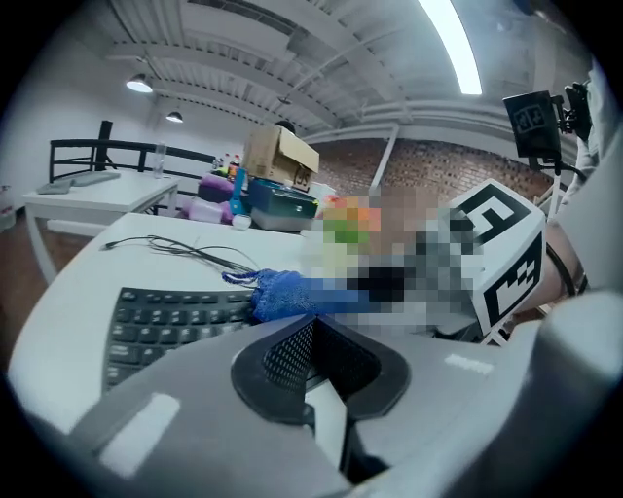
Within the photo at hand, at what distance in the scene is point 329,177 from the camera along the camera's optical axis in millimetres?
3232

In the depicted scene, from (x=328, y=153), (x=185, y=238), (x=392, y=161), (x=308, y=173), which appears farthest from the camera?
(x=328, y=153)

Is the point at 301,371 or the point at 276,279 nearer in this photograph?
the point at 301,371

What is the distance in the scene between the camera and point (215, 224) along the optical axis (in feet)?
1.18

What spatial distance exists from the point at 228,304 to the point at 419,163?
257.1cm

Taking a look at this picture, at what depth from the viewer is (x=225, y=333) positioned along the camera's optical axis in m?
0.11

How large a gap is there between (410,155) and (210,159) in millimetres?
2593

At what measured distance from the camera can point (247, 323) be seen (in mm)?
133

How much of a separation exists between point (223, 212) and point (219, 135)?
5.38 meters

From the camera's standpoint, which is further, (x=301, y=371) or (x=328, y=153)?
(x=328, y=153)

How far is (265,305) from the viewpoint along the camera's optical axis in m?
0.12

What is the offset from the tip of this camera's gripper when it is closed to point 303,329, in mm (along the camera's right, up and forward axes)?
(-15, -4, -18)

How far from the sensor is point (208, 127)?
10.720 feet

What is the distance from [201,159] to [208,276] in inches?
58.77

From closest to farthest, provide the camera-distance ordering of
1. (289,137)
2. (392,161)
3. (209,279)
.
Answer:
(209,279)
(289,137)
(392,161)

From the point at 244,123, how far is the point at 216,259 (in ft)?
19.06

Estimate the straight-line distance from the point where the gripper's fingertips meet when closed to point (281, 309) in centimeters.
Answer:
3.4

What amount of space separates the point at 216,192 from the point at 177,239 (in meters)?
0.29

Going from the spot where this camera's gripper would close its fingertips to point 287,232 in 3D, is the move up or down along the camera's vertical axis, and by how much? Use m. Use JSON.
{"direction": "up", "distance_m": 0.101}

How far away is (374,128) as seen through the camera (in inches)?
87.76

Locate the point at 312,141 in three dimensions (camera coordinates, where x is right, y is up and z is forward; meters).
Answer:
(-0.013, 3.043, 3.754)

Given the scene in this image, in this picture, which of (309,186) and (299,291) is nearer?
(299,291)

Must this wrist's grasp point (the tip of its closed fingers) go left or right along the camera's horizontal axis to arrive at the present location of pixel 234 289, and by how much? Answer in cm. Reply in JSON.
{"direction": "left", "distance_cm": 12.5}

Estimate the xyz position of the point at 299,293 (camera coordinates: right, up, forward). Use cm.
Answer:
(-1.2, -3.9, 11.8)

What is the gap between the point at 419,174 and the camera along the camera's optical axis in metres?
1.71

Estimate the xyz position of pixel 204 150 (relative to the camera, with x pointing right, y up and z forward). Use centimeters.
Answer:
(-343.6, 303.5, 353.7)

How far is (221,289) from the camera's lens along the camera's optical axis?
0.19m
